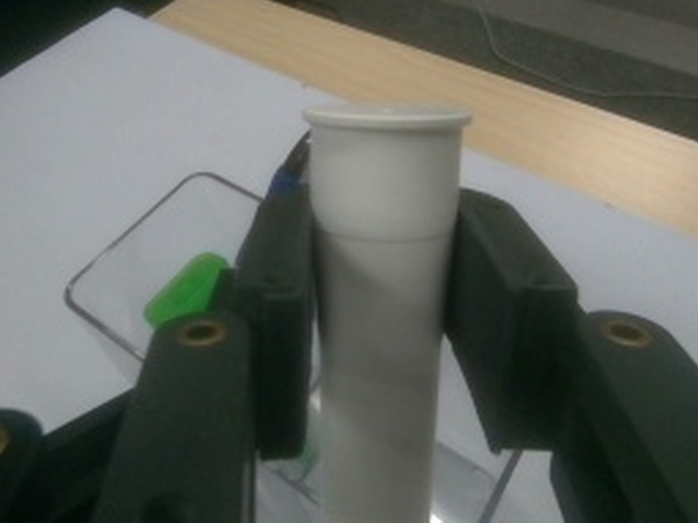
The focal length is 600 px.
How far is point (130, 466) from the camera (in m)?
0.048
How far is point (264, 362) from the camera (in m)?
0.068
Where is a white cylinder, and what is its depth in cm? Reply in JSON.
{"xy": [387, 146], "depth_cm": 7.1}
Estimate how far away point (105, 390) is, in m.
0.261
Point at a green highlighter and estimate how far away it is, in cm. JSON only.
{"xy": [182, 297], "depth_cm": 14.7}
